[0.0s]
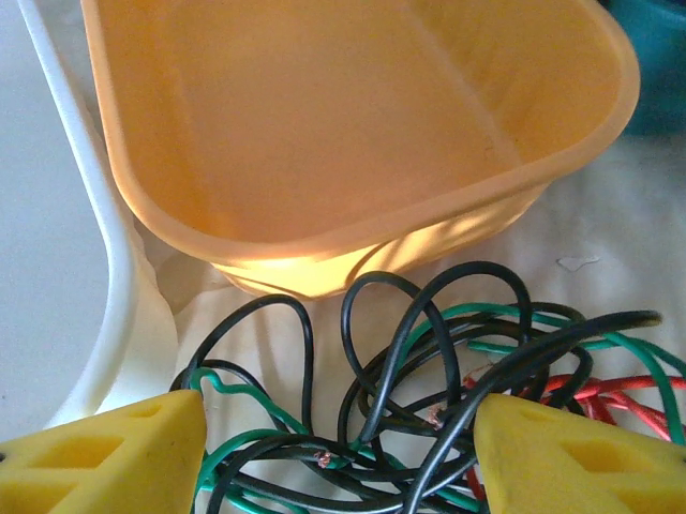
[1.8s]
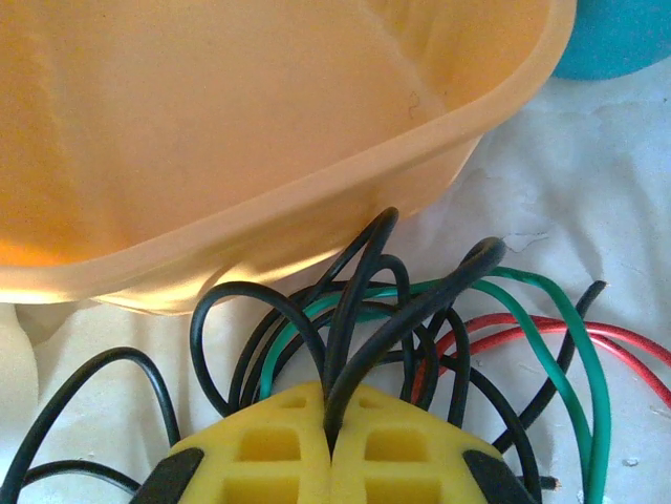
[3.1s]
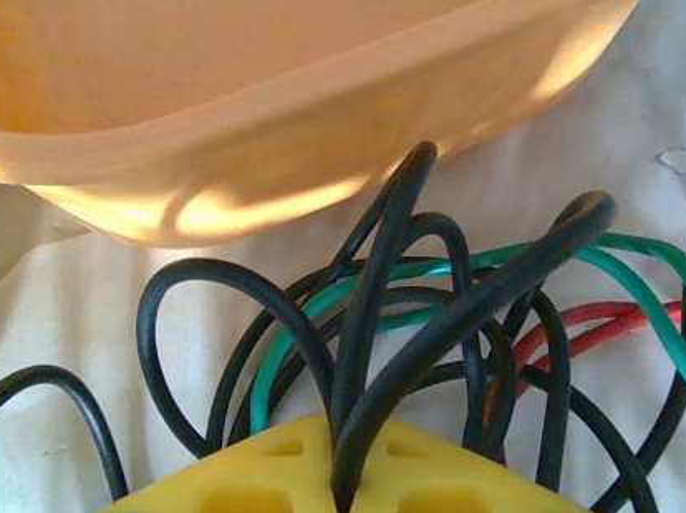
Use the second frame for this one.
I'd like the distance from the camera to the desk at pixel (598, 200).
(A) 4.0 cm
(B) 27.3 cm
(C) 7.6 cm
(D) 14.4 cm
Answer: D
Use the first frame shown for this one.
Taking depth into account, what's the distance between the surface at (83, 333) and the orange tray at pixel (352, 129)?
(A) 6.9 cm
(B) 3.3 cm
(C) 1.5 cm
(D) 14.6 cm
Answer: D
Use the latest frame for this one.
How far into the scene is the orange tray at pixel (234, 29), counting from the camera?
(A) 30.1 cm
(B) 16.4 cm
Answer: B
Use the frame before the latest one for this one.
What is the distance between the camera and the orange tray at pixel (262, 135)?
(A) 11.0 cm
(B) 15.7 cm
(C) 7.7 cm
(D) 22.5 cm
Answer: B
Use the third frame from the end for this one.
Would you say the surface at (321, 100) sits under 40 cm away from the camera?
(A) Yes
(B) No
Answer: A
